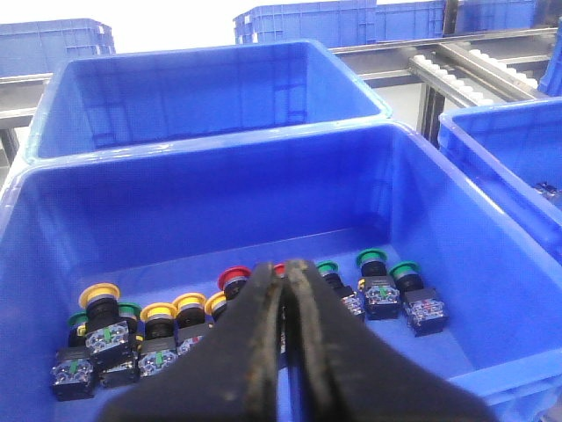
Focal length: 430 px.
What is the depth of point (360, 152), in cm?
52.1
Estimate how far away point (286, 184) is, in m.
0.520
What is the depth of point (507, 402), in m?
0.275
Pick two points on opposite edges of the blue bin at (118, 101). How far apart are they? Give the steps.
Real size ≈ 42.8 cm
Edges: (35, 116), (352, 73)
Apparent size = √((352 - 35)² + (116 - 73)²) = 320 px
